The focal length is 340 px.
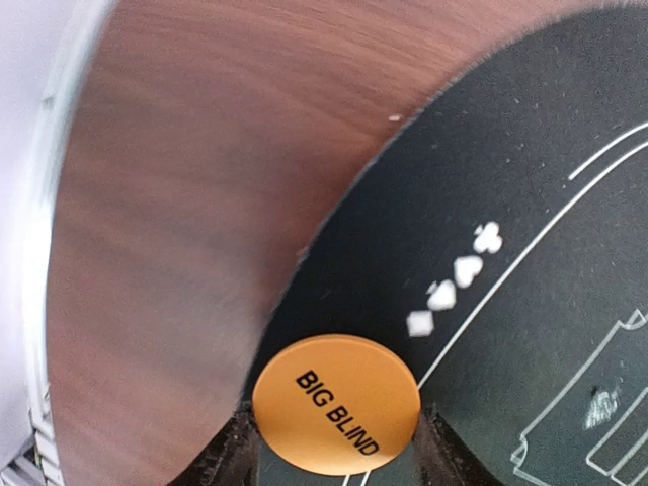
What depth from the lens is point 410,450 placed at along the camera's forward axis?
0.353 ft

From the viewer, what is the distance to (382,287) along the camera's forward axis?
0.096 metres

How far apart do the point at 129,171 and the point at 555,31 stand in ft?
0.486

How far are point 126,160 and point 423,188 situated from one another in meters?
0.094

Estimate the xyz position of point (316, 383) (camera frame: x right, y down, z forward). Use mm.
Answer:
(-5, 35, 88)

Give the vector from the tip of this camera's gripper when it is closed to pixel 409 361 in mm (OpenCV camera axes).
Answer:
(23, -18, 7)

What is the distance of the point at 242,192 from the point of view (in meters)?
0.096

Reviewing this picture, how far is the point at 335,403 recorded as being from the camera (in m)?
0.088

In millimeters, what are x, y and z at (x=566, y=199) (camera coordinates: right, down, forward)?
(73, -17, 89)

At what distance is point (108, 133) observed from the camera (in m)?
0.094

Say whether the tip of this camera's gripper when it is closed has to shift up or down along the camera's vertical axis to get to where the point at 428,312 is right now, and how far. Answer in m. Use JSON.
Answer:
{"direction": "up", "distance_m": 0.035}

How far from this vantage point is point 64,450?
0.123m

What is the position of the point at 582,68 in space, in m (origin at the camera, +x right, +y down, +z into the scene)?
(0.082, -0.061, 0.080)

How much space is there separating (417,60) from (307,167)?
0.046 m

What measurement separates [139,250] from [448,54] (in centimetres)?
11.5

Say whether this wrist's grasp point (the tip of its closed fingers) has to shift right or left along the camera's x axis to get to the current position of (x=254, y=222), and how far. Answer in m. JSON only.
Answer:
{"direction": "left", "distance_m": 0.024}

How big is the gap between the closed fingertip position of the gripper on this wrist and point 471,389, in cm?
4.6

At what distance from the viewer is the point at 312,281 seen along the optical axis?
9.8 centimetres

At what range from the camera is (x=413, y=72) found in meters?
0.088

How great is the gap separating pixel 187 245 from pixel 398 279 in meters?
0.065

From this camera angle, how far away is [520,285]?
0.095m

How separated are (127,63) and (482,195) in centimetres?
12.3
